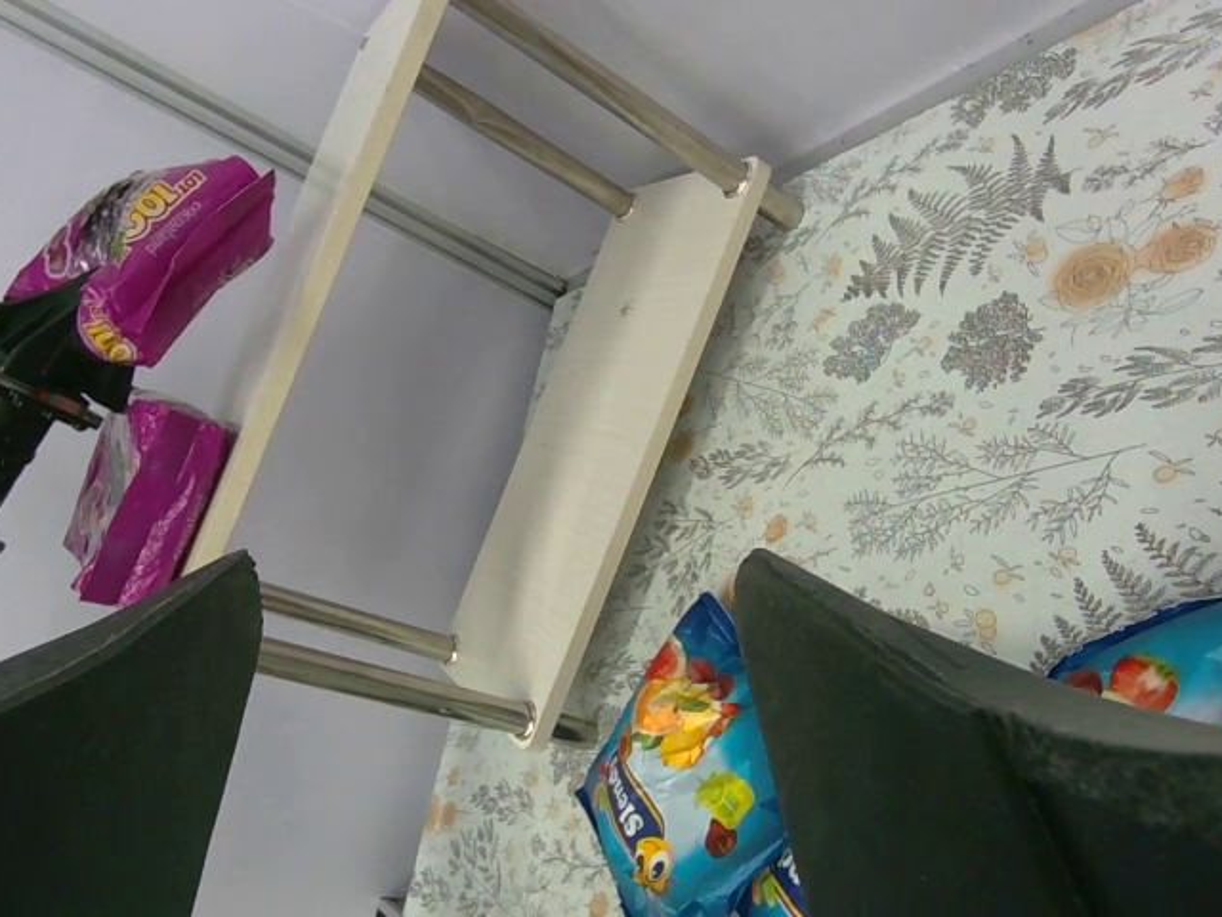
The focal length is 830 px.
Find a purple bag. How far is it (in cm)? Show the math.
Pixel: (168, 234)
Edges: (78, 325), (243, 160)
Size in pixels = √((243 - 78)² + (325 - 160)²) = 233 px
Physical size ≈ 13.8 cm
Distance from the camera = focal length × physical size / size in pixels = 830 × 13.8 / 233 = 49.2 cm
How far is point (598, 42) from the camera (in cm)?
65.5
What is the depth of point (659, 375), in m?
0.656
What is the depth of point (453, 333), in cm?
98.4
